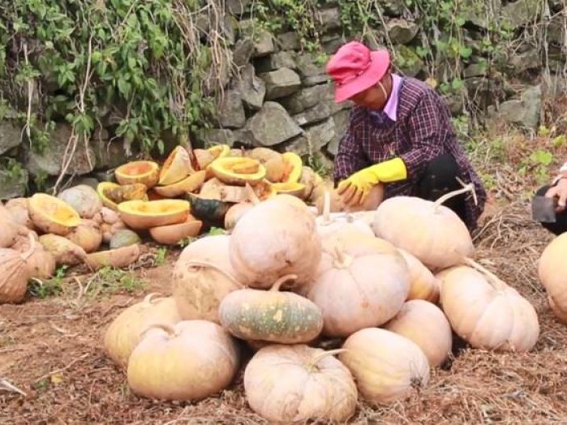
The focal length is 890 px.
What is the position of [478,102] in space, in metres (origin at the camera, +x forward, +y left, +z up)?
(8.06, -1.75, 0.99)

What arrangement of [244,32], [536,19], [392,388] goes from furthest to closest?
1. [536,19]
2. [244,32]
3. [392,388]

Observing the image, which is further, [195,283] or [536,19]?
[536,19]

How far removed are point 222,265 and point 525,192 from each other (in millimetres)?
4040

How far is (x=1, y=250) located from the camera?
444 centimetres

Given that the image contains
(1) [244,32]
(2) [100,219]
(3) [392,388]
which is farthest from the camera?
(1) [244,32]

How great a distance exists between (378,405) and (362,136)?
7.19 ft

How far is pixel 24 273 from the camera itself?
14.5 ft

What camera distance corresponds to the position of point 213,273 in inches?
119

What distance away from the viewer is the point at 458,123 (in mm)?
7788

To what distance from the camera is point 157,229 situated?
526cm

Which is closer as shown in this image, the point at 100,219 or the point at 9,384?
the point at 9,384

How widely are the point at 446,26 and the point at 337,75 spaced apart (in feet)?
12.2

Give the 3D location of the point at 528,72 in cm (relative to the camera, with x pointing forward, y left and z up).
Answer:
(843, -230, 132)

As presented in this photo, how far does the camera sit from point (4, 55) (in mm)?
5231

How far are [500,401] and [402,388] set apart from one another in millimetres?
301

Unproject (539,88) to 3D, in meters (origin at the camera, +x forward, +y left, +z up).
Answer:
(8.25, -2.36, 1.14)

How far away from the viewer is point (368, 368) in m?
2.84

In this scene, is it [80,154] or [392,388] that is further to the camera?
[80,154]

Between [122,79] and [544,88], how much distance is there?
14.7 ft

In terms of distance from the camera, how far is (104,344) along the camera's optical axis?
3.41 metres

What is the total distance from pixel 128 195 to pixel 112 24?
1085 mm

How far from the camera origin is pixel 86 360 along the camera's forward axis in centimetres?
341
